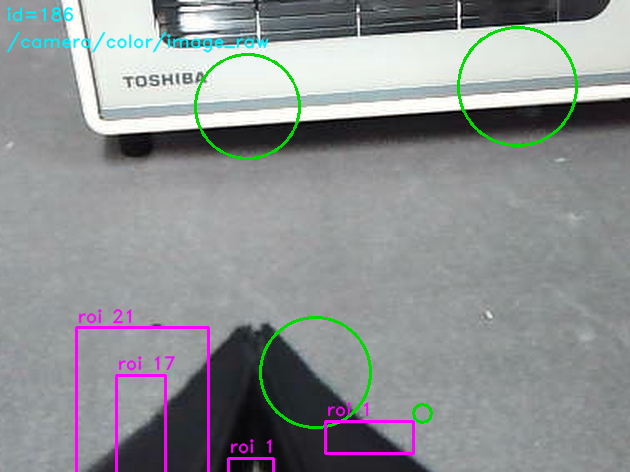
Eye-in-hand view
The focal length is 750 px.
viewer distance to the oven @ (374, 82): 15.2 in
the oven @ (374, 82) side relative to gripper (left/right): right
